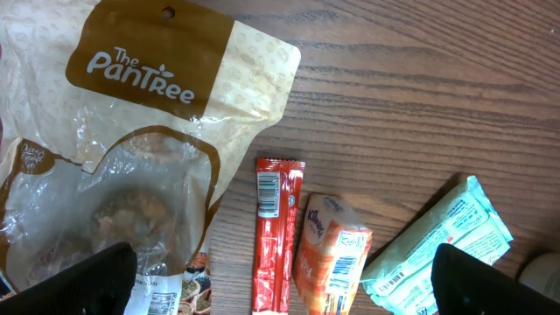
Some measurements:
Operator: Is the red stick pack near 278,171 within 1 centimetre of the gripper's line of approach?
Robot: Nope.
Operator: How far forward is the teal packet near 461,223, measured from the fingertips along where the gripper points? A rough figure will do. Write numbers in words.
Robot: Eleven centimetres.
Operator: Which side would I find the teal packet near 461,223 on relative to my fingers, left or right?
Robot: Right.
